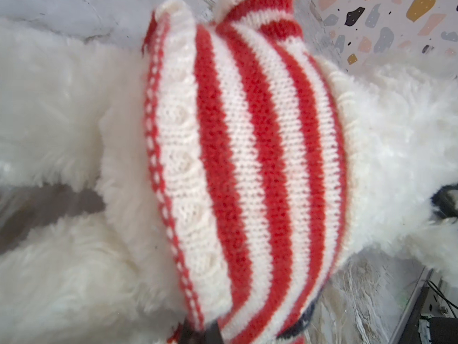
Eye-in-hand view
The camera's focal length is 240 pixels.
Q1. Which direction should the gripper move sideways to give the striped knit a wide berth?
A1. Left.

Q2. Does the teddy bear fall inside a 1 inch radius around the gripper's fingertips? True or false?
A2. False.

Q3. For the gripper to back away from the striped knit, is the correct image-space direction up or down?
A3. Down.

